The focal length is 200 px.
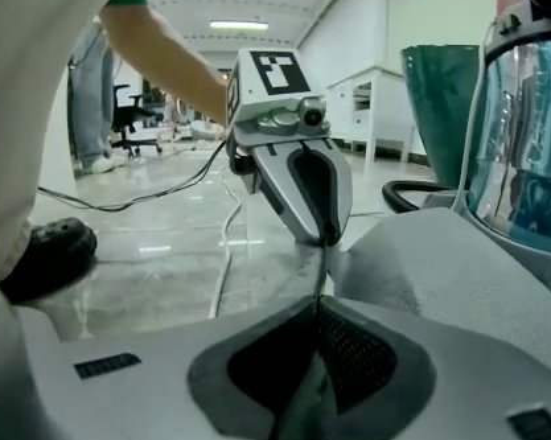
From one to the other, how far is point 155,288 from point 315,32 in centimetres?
504.7

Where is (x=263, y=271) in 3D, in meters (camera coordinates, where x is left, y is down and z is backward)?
(0.017, 0.070, -0.272)

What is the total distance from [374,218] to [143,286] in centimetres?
43.2

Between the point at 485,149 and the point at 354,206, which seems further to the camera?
the point at 354,206

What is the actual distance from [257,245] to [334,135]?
1943mm

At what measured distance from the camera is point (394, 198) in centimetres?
45.0

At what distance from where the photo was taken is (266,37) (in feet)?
13.416

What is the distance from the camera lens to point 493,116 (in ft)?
0.442

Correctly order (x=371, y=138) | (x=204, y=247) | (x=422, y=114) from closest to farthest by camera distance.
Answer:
(x=204, y=247) < (x=422, y=114) < (x=371, y=138)

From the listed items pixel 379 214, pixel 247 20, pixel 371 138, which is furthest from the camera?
pixel 247 20

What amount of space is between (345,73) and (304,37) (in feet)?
9.160

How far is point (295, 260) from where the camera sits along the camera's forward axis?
29.3 cm

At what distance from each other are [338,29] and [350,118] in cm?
223.8

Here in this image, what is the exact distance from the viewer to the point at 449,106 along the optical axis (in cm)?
49.9

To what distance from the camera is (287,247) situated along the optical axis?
325 mm

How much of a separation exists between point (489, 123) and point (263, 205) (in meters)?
0.467

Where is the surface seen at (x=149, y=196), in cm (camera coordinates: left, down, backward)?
(37.8, -6.3, -57.1)

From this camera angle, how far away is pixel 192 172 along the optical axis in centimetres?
87.1

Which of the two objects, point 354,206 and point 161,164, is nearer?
point 354,206

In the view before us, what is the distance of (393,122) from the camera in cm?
131.8

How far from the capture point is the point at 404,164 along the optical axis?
4.342ft

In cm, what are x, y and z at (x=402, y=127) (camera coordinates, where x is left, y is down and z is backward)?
(-105.0, -78.3, -134.7)

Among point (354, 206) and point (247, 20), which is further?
point (247, 20)
